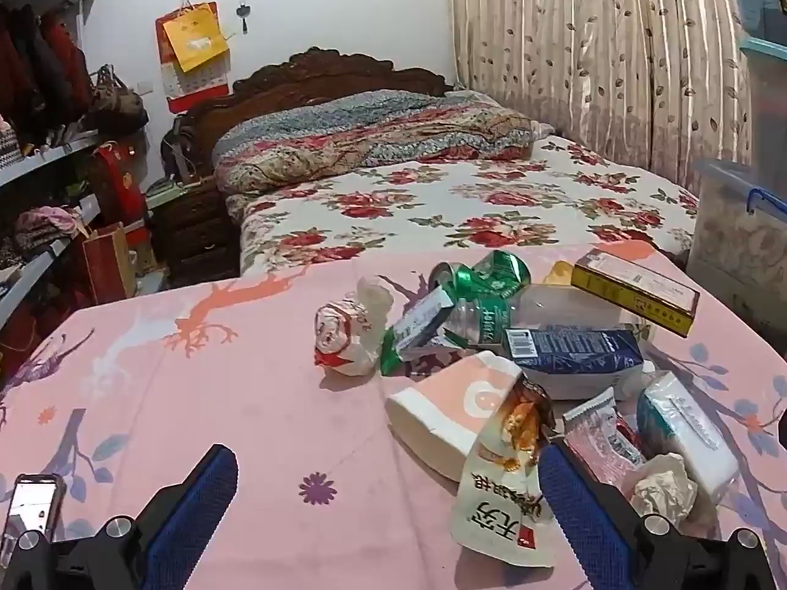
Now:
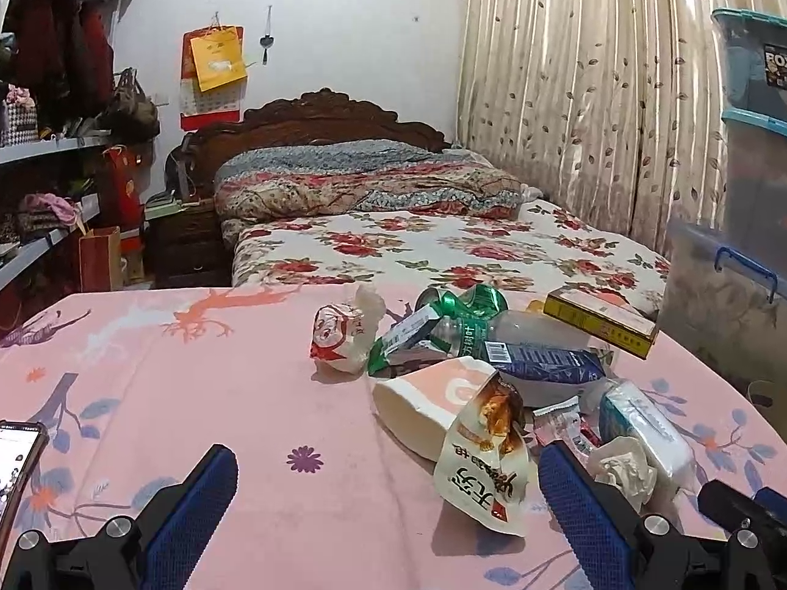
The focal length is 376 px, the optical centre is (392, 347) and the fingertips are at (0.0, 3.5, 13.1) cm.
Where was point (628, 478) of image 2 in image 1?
[666, 507]
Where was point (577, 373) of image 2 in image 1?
[611, 360]
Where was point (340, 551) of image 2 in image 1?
out of view
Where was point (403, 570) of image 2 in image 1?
out of view
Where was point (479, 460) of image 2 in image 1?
[503, 487]
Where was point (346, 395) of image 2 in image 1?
[359, 403]
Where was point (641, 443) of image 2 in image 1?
[682, 460]
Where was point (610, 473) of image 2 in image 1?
[646, 500]
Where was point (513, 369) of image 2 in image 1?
[539, 363]
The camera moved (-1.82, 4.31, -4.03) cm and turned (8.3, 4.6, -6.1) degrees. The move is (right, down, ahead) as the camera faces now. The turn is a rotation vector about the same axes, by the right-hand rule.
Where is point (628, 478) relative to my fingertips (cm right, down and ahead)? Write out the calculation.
Match in image 1: (666, 507)
Lens distortion: too large to triangulate
Depth by eye ≈ 18.9 cm
Right of the camera ≈ 14.7 cm
Down from the camera ≈ 8.2 cm
Offset = (right, down, depth) - fingertips = (14.7, 8.2, 18.9) - (0.0, 3.5, 13.1) = (14.7, 4.7, 5.8) cm
Between the fingers? no
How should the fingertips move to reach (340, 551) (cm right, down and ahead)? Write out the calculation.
Match in image 1: out of view, so can't triangulate
Depth by eye ≈ 20.3 cm
Right of the camera ≈ -3.2 cm
Down from the camera ≈ 12.4 cm
Offset = (right, down, depth) - fingertips = (-3.2, 12.4, 20.3) - (0.0, 3.5, 13.1) = (-3.2, 8.9, 7.2) cm
Between the fingers? no
